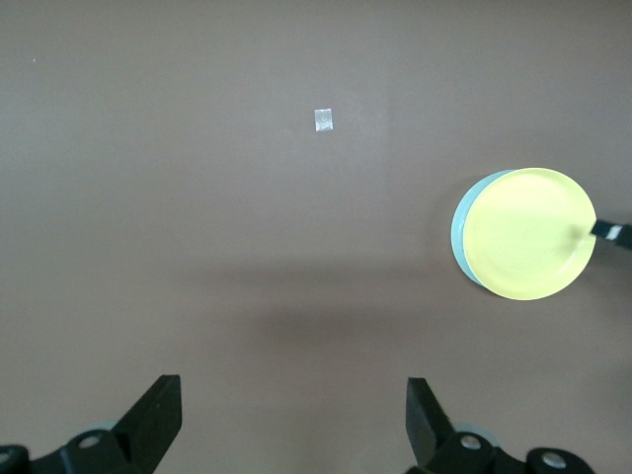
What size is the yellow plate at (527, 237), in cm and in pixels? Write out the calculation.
Physical size ≈ 18.5 cm
Opposite edges: (529, 168), (529, 299)
Size in pixels = 299 − 168 = 131 px
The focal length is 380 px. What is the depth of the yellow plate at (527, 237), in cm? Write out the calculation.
Depth = focal length × physical size / size in pixels = 380 × 18.5 / 131 = 53.7 cm
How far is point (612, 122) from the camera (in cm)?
53.0
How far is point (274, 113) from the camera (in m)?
0.540
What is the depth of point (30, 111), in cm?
54.9
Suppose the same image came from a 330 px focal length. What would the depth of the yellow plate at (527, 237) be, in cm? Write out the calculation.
Depth = focal length × physical size / size in pixels = 330 × 18.5 / 131 = 46.6 cm
